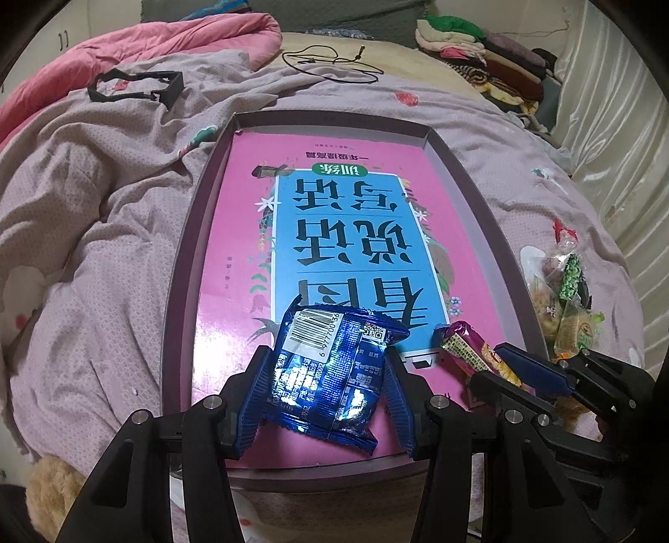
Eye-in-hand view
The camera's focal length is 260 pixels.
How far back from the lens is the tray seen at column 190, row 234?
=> around 14.1 centimetres
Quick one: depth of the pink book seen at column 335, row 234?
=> around 17.6 centimetres
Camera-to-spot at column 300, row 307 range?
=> around 13.0 centimetres
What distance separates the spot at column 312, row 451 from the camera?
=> around 11.0 centimetres
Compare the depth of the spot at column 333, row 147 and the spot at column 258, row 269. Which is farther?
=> the spot at column 333, row 147
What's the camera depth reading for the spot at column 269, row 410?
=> around 10.7 centimetres
